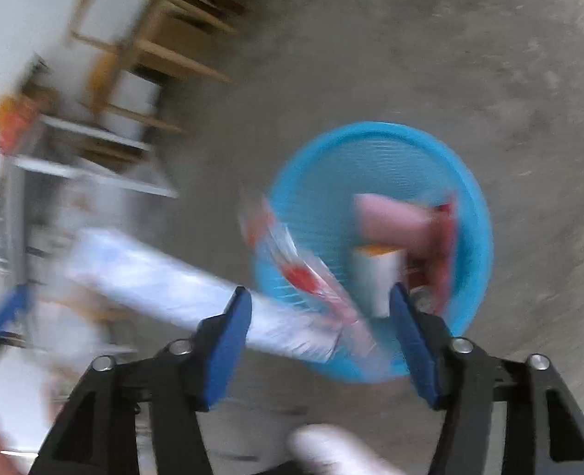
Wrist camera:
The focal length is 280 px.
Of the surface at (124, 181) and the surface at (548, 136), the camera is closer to the surface at (548, 136).
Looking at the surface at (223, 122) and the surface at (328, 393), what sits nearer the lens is the surface at (328, 393).
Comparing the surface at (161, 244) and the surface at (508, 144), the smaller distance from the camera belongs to the surface at (508, 144).
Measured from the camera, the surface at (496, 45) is 304 mm away.
